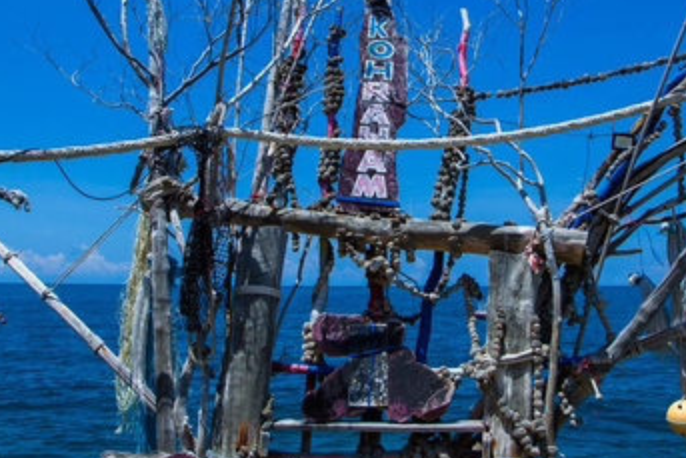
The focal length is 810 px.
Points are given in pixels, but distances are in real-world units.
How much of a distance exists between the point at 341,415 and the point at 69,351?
1758 inches

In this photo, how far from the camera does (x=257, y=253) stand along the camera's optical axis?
722cm

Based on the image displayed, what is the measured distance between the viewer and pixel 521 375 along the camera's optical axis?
6885 millimetres

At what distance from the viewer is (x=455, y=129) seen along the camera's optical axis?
8.15 m

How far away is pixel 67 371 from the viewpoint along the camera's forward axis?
37656 millimetres

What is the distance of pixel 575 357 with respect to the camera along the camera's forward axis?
23.5 ft

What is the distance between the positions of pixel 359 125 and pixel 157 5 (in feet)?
6.81

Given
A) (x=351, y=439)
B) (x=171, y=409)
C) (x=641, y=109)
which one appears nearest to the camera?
(x=641, y=109)

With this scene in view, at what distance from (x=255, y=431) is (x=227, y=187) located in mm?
2112

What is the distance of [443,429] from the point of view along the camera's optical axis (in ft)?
23.5

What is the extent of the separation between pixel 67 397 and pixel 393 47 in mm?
25154

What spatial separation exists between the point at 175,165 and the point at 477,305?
132 inches

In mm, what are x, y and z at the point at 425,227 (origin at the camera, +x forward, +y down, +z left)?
(6977, -27, -716)

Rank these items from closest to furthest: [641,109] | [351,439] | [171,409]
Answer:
[641,109] → [171,409] → [351,439]

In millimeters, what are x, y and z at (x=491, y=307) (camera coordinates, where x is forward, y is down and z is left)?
(7000, 662, -1287)

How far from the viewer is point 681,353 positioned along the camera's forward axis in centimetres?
705

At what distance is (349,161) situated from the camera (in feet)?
23.7

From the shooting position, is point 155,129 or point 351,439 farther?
point 351,439

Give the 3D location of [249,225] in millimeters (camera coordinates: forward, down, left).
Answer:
(7125, -48, 805)

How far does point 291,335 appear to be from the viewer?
58727 mm

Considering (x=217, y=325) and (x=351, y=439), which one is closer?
(x=217, y=325)

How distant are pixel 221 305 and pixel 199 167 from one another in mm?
1335
